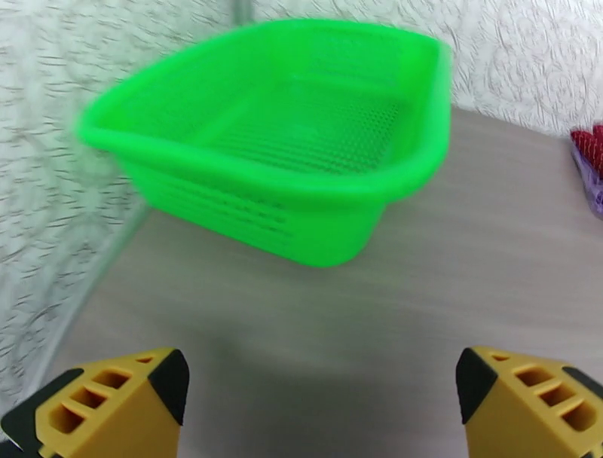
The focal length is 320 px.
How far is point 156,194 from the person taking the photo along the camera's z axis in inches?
8.71

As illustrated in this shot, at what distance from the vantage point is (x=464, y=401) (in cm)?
8.3

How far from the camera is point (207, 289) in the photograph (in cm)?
19.3

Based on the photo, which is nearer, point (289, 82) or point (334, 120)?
point (334, 120)

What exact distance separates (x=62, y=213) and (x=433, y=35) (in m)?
0.491

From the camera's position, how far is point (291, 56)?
0.402m

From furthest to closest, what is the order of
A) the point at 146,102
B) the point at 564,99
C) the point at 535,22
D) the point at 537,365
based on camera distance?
1. the point at 564,99
2. the point at 535,22
3. the point at 146,102
4. the point at 537,365

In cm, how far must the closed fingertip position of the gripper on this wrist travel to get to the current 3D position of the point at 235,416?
7.9

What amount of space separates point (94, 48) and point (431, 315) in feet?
1.143

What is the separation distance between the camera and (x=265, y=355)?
0.162 m

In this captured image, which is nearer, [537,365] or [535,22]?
[537,365]

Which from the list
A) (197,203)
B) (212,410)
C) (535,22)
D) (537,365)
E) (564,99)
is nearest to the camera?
(537,365)

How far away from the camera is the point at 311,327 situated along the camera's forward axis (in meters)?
0.177

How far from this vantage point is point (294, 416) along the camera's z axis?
0.452 ft

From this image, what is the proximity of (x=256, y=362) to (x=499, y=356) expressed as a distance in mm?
125

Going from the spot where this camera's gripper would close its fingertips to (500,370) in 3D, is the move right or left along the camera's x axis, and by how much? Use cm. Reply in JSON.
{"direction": "right", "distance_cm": 5.1}

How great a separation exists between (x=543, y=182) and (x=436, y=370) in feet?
0.926

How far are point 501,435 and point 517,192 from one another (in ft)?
0.949

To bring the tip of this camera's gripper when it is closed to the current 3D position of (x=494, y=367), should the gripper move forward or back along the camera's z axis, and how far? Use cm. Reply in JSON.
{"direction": "back", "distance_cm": 2.0}

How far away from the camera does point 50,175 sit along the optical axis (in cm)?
18.7

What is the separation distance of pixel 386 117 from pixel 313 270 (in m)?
0.242

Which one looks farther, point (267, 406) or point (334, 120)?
point (334, 120)

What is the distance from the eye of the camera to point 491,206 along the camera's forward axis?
259 mm

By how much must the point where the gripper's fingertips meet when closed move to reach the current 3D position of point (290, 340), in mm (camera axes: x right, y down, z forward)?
(-14, 18, 80)

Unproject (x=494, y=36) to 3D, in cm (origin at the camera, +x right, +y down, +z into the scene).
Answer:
(26.3, -26.8, 32.9)

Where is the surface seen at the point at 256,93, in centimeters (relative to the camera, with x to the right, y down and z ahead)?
(-7.1, -17.1, 38.9)

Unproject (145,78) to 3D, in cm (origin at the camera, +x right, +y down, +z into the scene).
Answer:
(-14.7, -12.9, 23.0)
